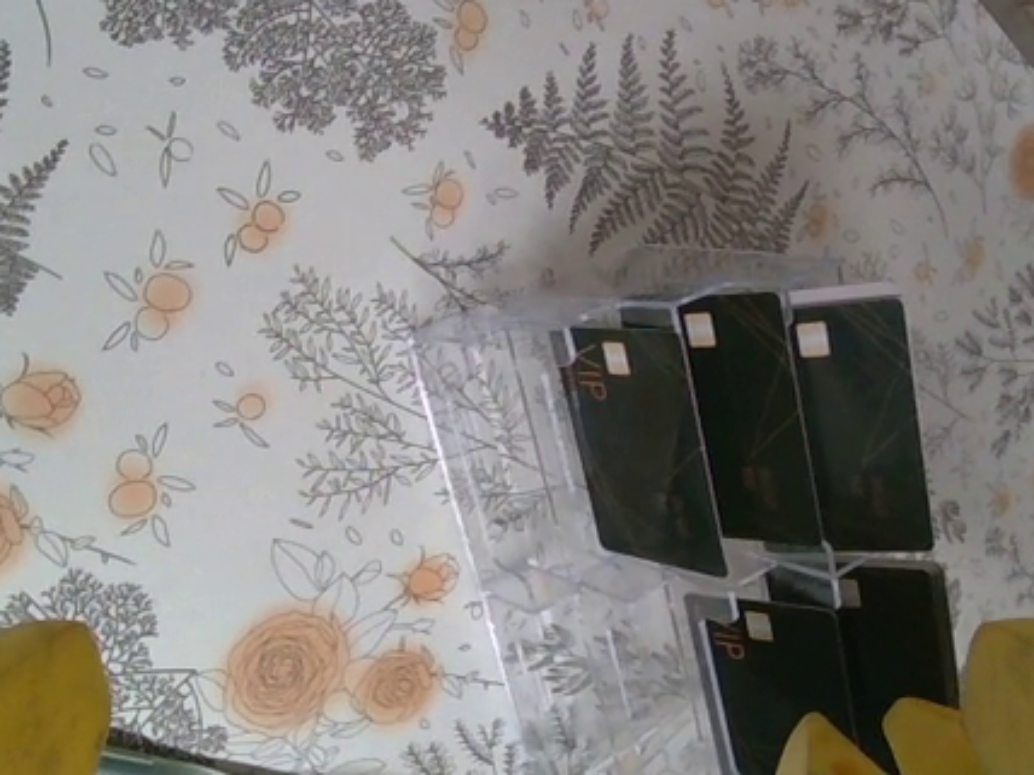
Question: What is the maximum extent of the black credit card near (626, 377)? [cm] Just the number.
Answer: 8.3

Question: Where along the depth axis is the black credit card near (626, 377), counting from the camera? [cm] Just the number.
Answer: 30.4

